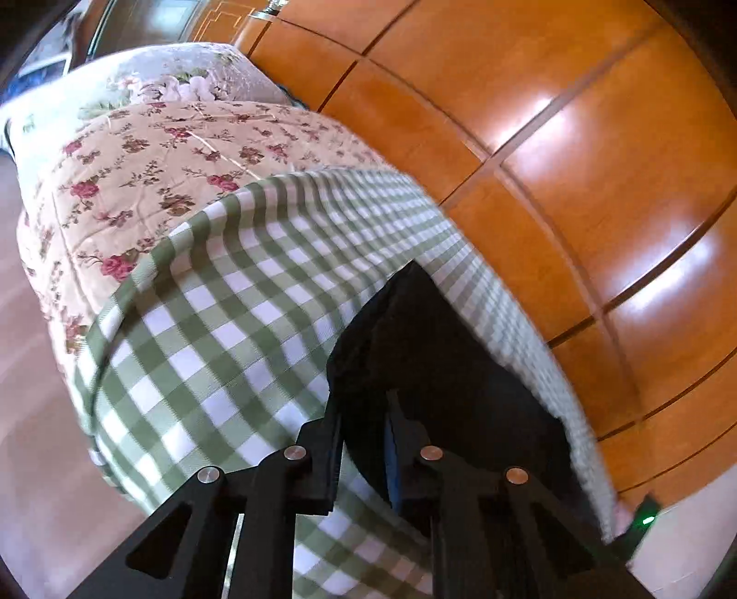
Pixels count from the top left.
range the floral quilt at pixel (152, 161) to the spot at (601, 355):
814 millimetres.
